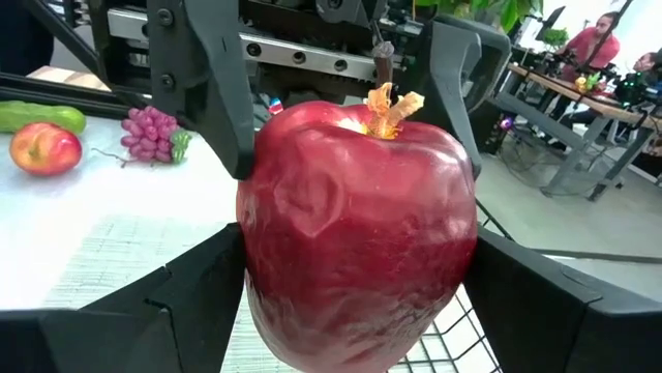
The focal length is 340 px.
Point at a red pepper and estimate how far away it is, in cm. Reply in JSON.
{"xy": [357, 203], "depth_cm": 7.2}
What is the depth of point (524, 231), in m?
2.31
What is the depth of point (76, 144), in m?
0.41
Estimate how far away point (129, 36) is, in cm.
13.3
